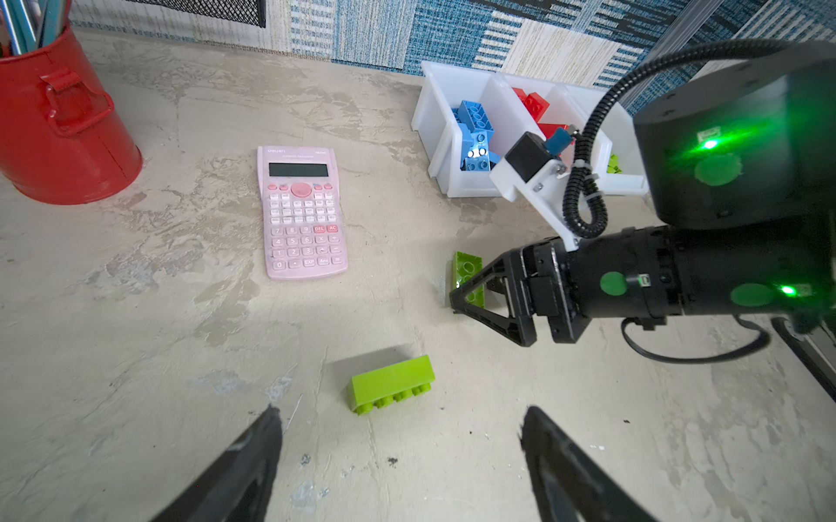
Q: how far sideways is the pink calculator at column 306, row 252 from the tool tip
(in cm)
A: It's 8.6 centimetres left.
Q: How far is the fingertip position from the green lego at column 399, row 381 (cm)?
A: 13.2 centimetres from the fingertips.
Q: How far away along the pointing direction is the pink calculator at column 306, row 252 from the gripper fingertips (cm)?
A: 18.6 centimetres.
